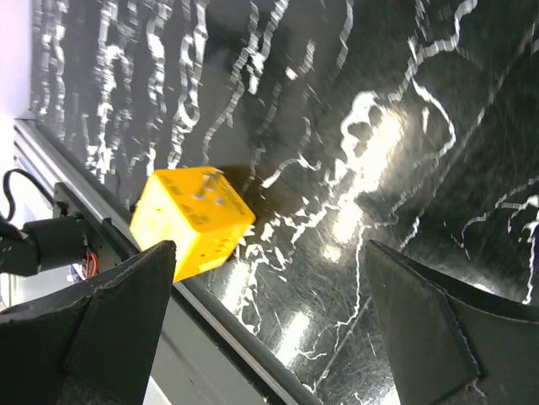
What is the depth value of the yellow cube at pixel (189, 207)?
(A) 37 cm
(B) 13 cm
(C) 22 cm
C
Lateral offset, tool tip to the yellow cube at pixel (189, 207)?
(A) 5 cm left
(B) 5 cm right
A
